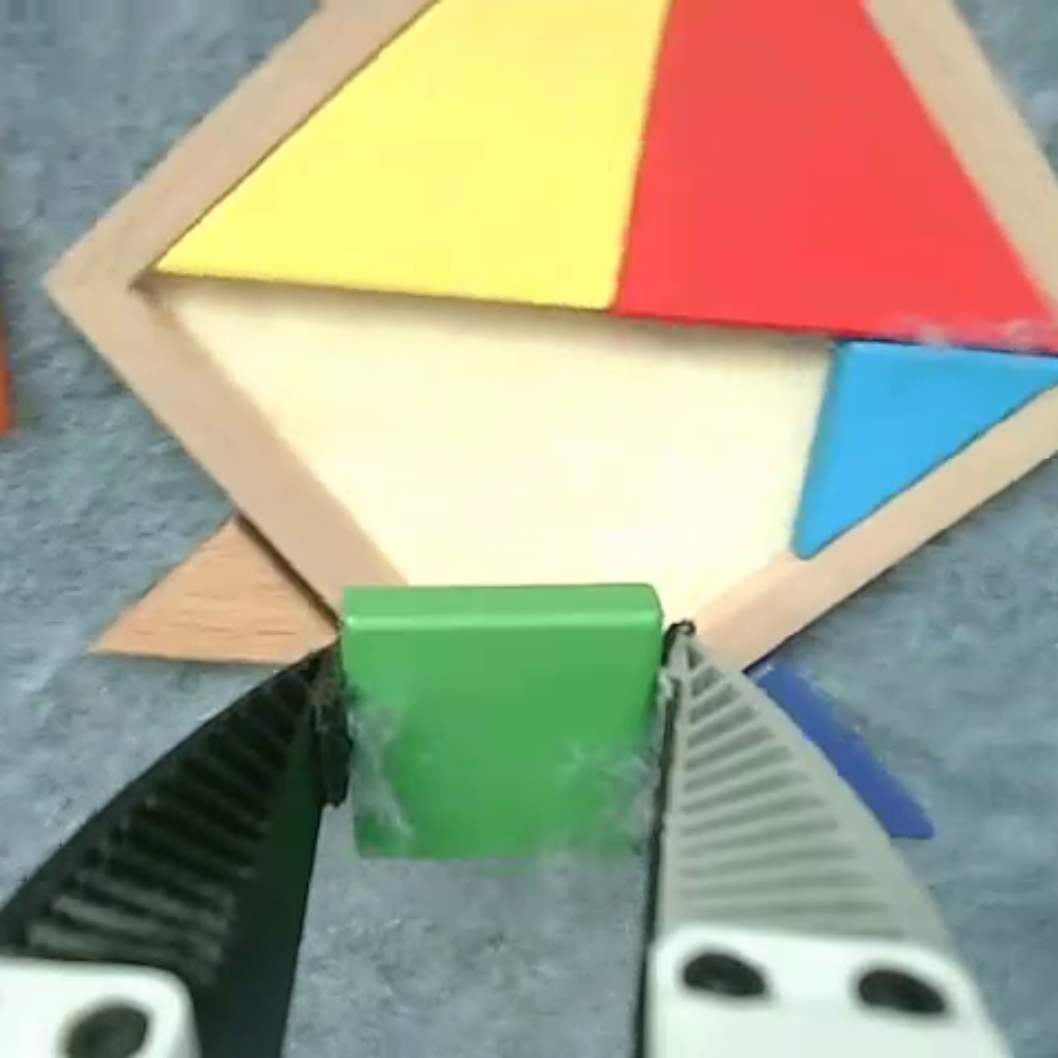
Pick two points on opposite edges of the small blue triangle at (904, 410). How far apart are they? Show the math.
Physical size ≈ 2.3 cm
Edge pixels: (857, 343), (940, 462)
Size in the image = sqrt((940 - 857)^2 + (462 - 343)^2) = 145 px
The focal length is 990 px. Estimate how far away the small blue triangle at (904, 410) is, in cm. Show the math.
Distance from the camera = focal length * physical size / size in the image = 990 * 2.3 / 145 = 15.7 cm
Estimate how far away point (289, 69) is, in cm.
14.0
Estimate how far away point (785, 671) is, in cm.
16.7
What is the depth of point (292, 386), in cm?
16.0
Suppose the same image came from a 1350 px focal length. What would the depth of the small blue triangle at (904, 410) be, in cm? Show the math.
Distance from the camera = focal length * physical size / size in the image = 1350 * 2.3 / 145 = 21.4 cm
